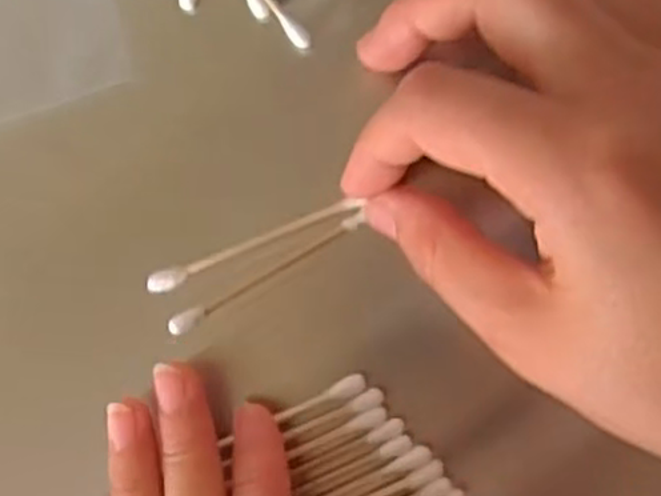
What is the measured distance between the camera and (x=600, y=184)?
182mm

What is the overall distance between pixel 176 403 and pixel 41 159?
3.32 inches

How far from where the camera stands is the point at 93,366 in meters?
0.27

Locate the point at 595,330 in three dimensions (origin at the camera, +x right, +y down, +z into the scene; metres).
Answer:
(0.054, 0.017, 0.195)

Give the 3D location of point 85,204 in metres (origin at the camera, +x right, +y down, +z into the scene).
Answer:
(-0.073, -0.013, 0.269)

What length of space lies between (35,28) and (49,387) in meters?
0.11

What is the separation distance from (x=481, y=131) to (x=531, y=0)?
0.03 m

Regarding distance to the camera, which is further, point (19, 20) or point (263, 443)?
point (19, 20)

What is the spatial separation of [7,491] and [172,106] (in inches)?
4.94

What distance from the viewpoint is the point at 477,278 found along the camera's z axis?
21.6 centimetres

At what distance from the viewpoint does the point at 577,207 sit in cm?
18.3

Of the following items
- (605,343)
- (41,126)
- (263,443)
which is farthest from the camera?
(41,126)

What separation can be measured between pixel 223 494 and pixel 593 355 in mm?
99

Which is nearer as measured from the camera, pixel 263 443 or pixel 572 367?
pixel 572 367

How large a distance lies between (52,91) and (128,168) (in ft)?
0.10

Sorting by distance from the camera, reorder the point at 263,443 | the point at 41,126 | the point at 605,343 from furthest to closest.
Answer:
the point at 41,126, the point at 263,443, the point at 605,343

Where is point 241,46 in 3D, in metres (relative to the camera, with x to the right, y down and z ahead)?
(-0.026, -0.060, 0.269)

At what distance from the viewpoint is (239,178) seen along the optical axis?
0.905 feet

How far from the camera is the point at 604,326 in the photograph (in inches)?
7.58

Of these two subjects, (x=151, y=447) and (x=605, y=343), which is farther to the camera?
(x=151, y=447)

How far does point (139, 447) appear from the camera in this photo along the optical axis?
0.781 ft

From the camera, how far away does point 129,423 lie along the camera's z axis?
23.9 cm

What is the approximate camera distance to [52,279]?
27.1 centimetres
